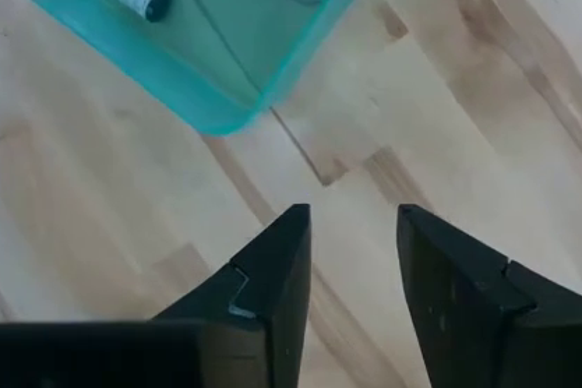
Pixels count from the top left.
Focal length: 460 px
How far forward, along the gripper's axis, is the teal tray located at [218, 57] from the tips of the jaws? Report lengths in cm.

about 16.9 cm

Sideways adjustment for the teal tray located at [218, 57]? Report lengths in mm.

70 mm left

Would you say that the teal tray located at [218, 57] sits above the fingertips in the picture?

yes

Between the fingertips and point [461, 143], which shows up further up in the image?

point [461, 143]

